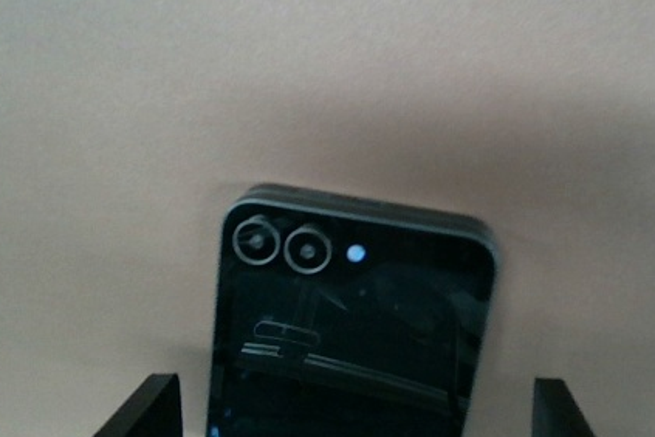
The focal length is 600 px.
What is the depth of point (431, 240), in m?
0.153
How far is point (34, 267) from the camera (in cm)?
17.4
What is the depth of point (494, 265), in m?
0.155
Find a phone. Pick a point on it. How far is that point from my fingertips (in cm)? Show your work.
Where the fingertips would meet: pixel (362, 392), depth ≈ 16.4 cm
Phone: pixel (355, 302), depth ≈ 15.7 cm
Forward = object depth - fingertip depth = 15.7 - 16.4 = -0.7 cm
Right of the fingertips ≈ -0.1 cm
Down from the fingertips ≈ -2.6 cm
Distance = √(forward² + right² + down²) = √((-0.7)² + (-0.1)² + (-2.6)²) = 2.7 cm
